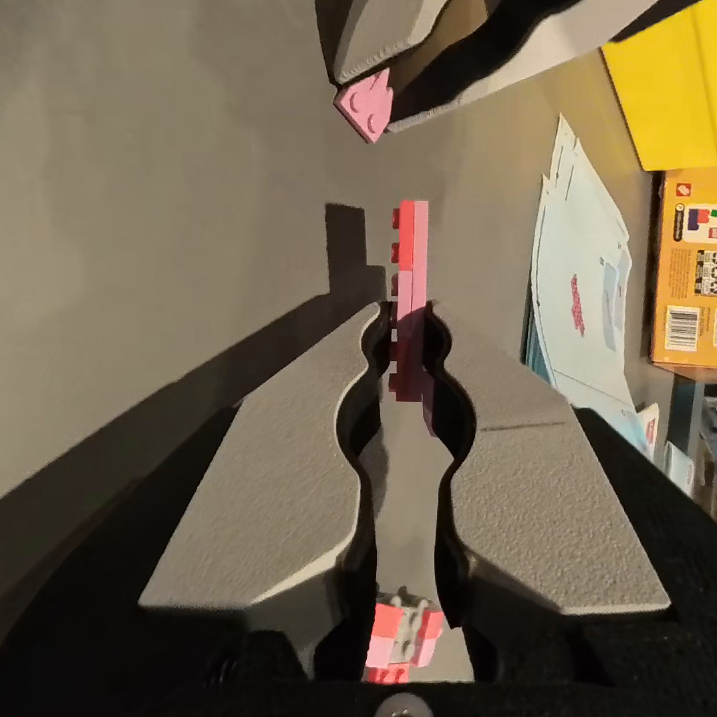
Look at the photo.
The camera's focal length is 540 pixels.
The orange box at (697, 269) is how far from the camera? Answer: 37.5 cm.
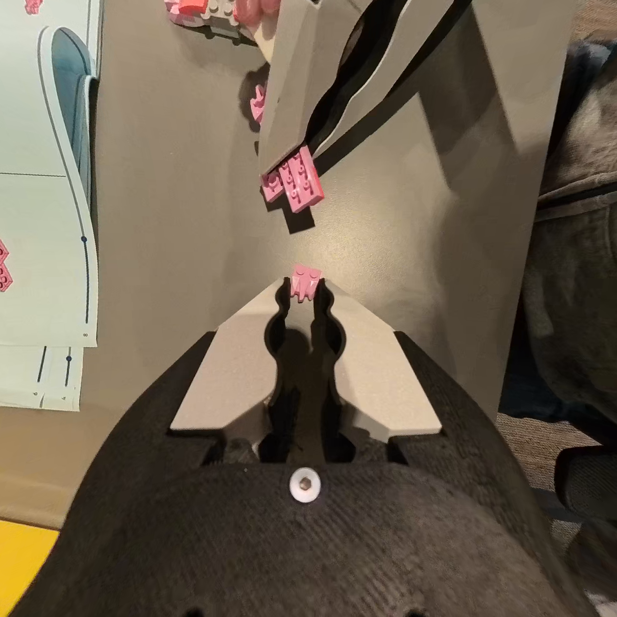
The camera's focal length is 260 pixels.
The point at (59, 156) is how far from the camera? Answer: 13.4 cm.
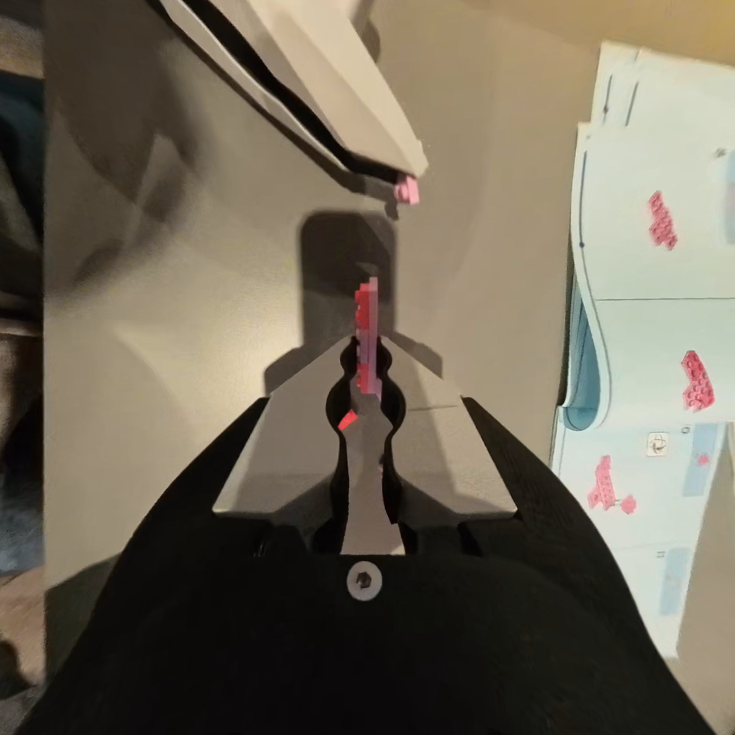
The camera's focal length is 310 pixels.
The open instruction booklet at (644, 358) is how far from the camera? Answer: 16.0 cm.
